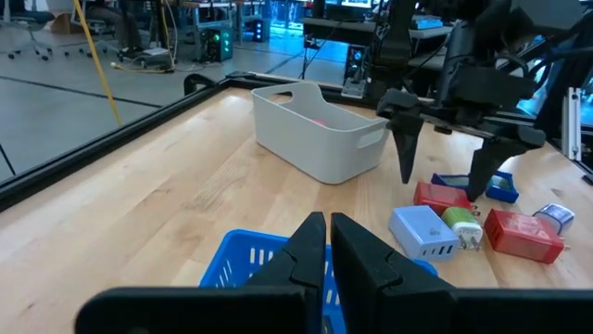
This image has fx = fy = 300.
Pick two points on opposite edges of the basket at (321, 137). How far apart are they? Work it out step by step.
True size ≈ 21.4 cm
Opposite edges: (253, 100), (378, 163)
Size in pixels = √((378 - 253)² + (163 - 100)²) = 140 px
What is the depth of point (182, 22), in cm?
457.5
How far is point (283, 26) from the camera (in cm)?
532.1
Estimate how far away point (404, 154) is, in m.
0.355
